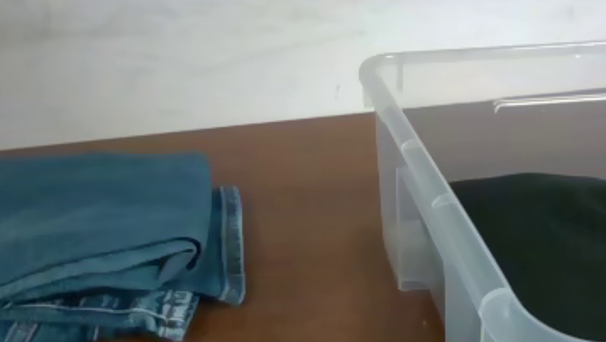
What's the z-distance of the spot at pixel 503,305 from the camera? 15.0 cm
What's the camera's distance to the container wall at 430,205? 20.6 cm
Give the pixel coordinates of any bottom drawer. not in this picture
What is the Euclidean distance between the spot at pixel 334,56 and the spot at pixel 451,27? 13.4 cm
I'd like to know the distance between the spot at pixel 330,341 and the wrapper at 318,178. no wrapper visible
